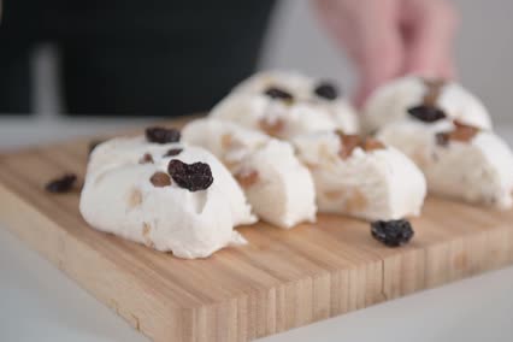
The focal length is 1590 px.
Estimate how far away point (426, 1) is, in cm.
83.5
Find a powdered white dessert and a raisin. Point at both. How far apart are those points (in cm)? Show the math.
Powdered white dessert: pixel (164, 196), depth ≈ 57.4 cm
Raisin: pixel (190, 175), depth ≈ 57.7 cm
Offset across the image ≈ 1.2 cm
Depth offset = 57.7 - 57.4 = 0.3 cm
Distance = √(offset across the image² + depth offset²) = √(1.2² + 0.3²) = 1.2 cm
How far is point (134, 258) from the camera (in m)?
0.570
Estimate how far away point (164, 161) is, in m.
0.591
